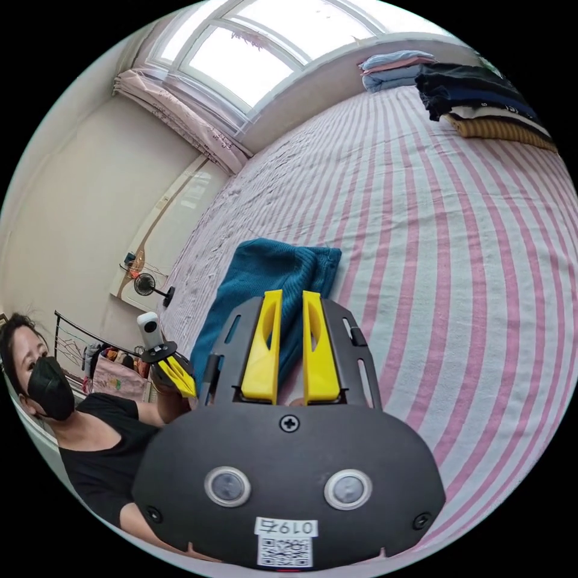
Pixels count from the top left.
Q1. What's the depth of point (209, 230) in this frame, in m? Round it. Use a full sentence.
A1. Point (209, 230) sits 1.40 meters from the camera.

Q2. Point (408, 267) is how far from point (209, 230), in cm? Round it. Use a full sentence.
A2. Point (209, 230) and point (408, 267) are 161 centimeters apart.

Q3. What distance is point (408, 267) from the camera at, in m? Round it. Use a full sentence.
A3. In this image, the depth of point (408, 267) is roughly 0.20 meters.

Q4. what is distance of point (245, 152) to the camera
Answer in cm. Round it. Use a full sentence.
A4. Seen from the camera, point (245, 152) lies at a depth of 205 centimeters.

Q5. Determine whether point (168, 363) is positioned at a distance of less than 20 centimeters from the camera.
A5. No.

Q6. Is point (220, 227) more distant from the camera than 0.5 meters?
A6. Yes.

